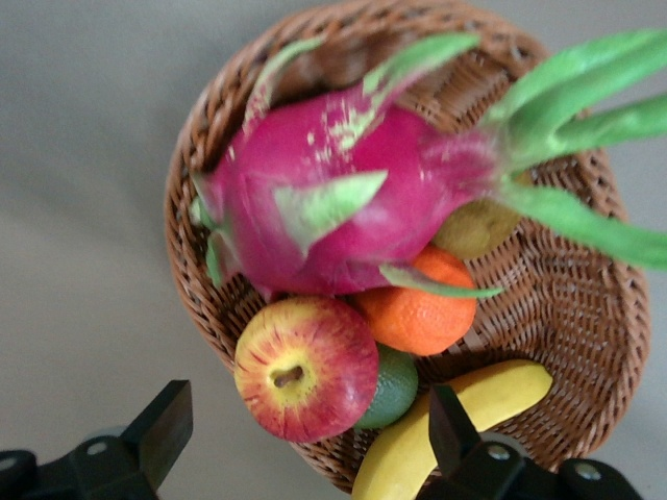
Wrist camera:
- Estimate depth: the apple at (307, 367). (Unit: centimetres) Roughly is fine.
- 19 cm
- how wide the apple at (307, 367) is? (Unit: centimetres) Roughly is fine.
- 7 cm
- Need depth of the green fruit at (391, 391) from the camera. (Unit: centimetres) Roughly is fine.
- 25 cm
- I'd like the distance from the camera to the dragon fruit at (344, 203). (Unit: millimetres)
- 143 mm
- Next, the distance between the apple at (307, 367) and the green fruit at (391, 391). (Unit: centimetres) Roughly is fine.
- 9 cm
